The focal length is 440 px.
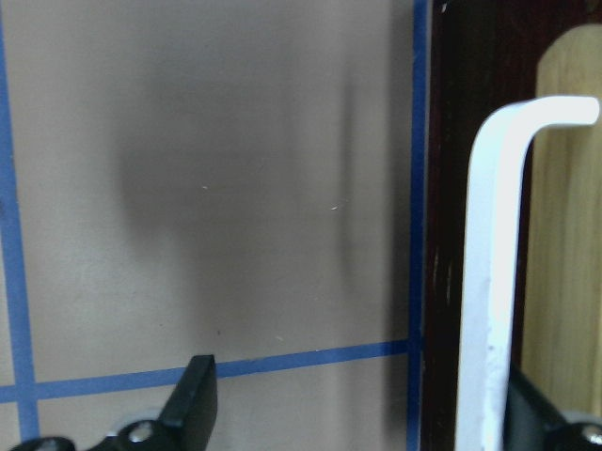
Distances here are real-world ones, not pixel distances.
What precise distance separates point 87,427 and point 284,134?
0.20 metres

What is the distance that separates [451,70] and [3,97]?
0.809ft

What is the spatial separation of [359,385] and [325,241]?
0.10 meters

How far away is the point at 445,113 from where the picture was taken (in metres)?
0.27

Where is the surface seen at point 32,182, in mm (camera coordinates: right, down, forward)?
(-141, -23, 227)

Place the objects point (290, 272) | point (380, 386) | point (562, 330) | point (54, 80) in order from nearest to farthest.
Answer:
point (562, 330)
point (54, 80)
point (290, 272)
point (380, 386)

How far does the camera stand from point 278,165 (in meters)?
0.26

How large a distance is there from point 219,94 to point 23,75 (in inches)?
3.87

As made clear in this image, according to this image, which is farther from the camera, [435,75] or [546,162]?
[435,75]

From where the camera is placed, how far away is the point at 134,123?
0.24m

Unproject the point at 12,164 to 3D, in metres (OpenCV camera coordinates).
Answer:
(-0.149, -0.032, 0.223)

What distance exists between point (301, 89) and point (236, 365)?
173 mm

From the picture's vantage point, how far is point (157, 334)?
0.25 meters

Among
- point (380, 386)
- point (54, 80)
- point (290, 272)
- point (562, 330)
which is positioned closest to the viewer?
point (562, 330)

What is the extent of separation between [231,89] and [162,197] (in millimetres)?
73

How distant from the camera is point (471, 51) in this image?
24.7cm

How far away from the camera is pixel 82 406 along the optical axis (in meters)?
0.24

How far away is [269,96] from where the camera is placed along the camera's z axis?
25.7 cm

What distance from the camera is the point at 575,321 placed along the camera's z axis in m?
0.15

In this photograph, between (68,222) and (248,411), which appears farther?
(248,411)

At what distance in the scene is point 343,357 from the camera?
28.9 centimetres

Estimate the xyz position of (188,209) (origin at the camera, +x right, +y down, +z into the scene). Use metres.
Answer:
(-0.066, -0.010, 0.251)

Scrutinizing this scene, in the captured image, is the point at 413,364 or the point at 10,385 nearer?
the point at 10,385
